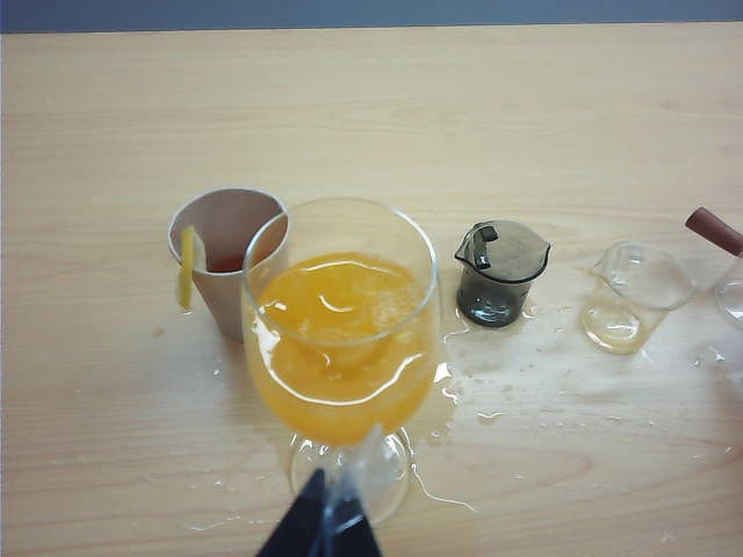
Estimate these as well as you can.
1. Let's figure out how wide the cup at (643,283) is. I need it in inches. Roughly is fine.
Approximately 3 inches.
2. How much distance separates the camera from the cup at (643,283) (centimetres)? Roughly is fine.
The camera is 43 centimetres from the cup at (643,283).
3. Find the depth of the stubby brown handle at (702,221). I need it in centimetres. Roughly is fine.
I'd estimate 42 centimetres.
